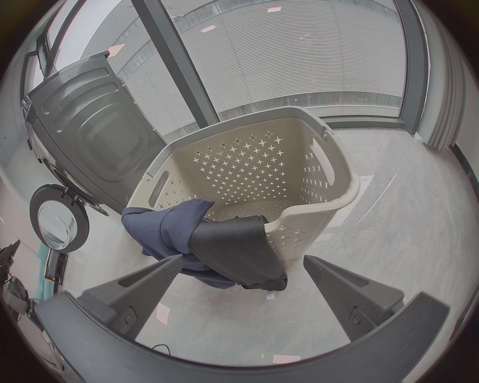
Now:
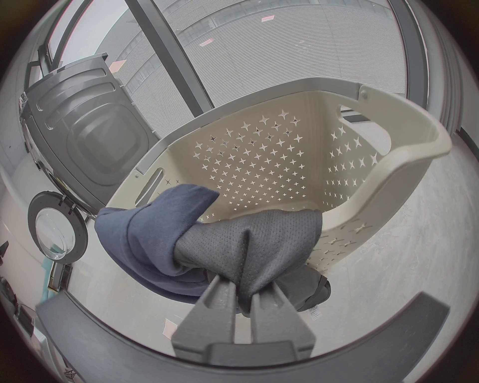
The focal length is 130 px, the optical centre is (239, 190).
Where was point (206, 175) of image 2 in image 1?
[204, 175]
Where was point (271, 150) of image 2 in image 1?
[257, 160]
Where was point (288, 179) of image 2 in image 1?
[271, 183]
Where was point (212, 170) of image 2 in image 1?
[208, 172]
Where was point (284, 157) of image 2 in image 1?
[268, 166]
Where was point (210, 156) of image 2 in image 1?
[207, 162]
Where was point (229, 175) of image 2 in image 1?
[222, 176]
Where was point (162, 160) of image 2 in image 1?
[167, 165]
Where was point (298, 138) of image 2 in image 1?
[280, 153]
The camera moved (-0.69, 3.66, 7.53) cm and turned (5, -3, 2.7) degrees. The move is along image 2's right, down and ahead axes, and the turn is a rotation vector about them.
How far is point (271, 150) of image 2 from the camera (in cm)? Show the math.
Same point in image 1: (257, 160)
Lens distortion: small
With the camera's turn undone = (257, 160) rotated by (-5, 3, -2.7) degrees = (262, 171)
Disparity in y = 171 - 150 = 21 px
Pixels from centre = 171 - 190 = -19 px
Depth = (focal length * move down - pixels from centre * move ahead) / disparity = (130 * 3.66 - (-19) * 7.53) / 21 = (475.8 - (-143.07)) / 21 = 618.87 / 21 = 29.5 cm
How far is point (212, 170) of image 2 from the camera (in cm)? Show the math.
Same point in image 1: (208, 172)
Lens distortion: small
With the camera's turn undone = (208, 172) rotated by (-5, 3, -2.7) degrees = (215, 185)
Disparity in y = 185 - 170 = 15 px
Pixels from centre = 185 - 190 = -5 px
Depth = (focal length * move down - pixels from centre * move ahead) / disparity = (130 * 3.66 - (-5) * 7.53) / 15 = (475.8 - (-37.65)) / 15 = 513.45 / 15 = 34.2 cm
